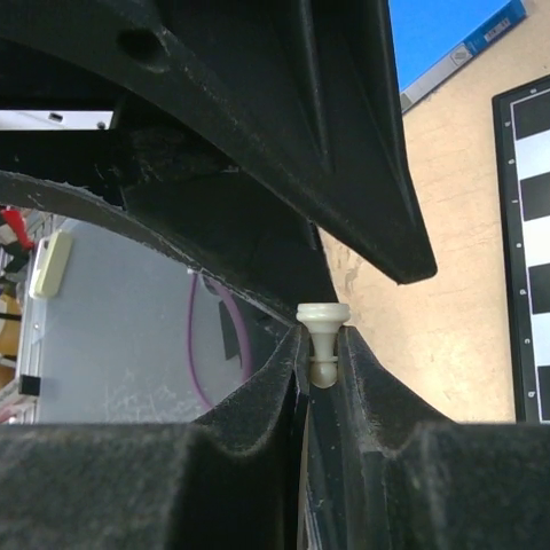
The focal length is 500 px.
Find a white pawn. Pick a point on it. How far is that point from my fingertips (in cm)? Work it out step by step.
Where the fingertips would meet: pixel (323, 334), depth ≈ 15.0 cm
White pawn: pixel (324, 317), depth ≈ 14.2 cm
Ahead = object depth − fingertip depth = 14.2 − 15.0 = -0.8 cm
Right of the fingertips ≈ 0.0 cm
Down from the fingertips ≈ -0.5 cm
Distance = √(ahead² + right² + down²) = √((-0.8)² + 0.0² + (-0.5)²) = 0.9 cm
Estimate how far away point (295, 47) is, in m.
0.11
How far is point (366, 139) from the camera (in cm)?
12.2
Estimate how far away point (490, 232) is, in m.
0.35
